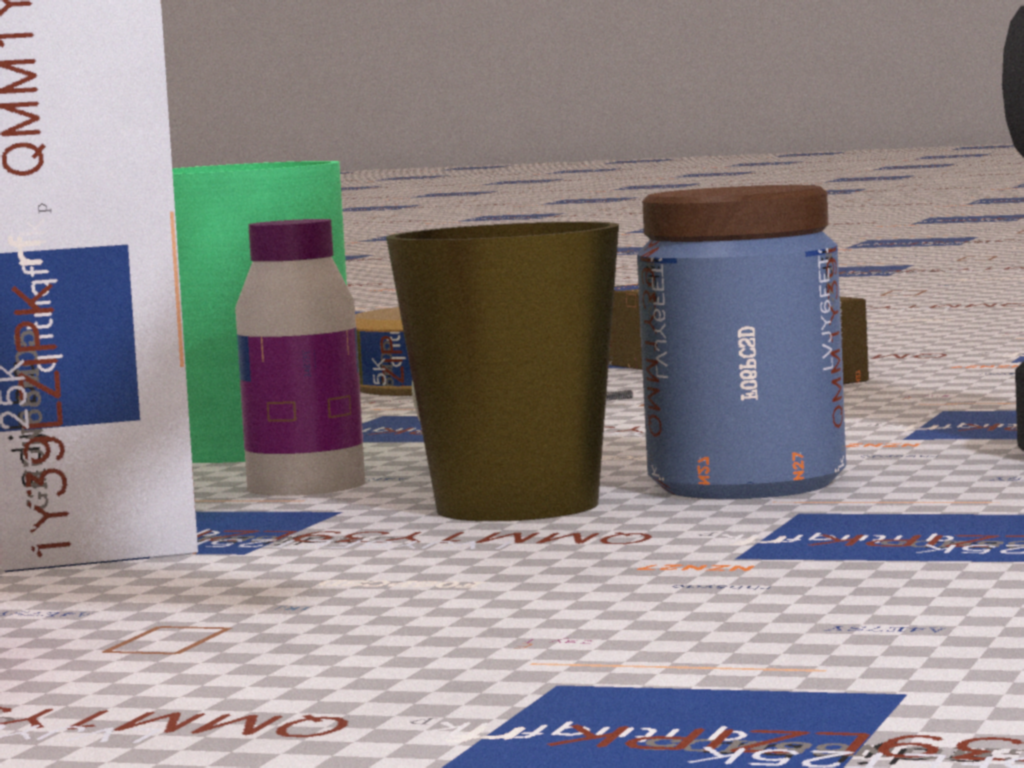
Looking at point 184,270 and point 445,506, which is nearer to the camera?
point 445,506

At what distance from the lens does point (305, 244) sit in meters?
1.00

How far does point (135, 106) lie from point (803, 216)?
8.85 inches

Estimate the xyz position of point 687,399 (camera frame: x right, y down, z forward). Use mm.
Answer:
(59, 5, 934)

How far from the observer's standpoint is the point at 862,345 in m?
1.24

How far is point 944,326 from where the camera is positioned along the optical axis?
146.2cm

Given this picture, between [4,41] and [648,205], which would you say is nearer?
[4,41]

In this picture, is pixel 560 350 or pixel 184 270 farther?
pixel 184 270

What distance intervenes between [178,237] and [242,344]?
0.327 feet

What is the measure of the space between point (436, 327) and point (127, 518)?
0.387 feet

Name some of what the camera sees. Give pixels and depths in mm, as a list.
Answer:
- bottle [298, 364]: 994 mm

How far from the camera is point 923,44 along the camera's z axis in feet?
12.66

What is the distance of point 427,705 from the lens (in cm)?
66.1

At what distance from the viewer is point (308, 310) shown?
0.99 meters

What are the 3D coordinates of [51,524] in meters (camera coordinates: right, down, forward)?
(-0.144, 0.044, 0.874)

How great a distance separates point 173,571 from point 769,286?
0.22 m

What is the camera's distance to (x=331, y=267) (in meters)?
1.00

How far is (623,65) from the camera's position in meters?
4.01
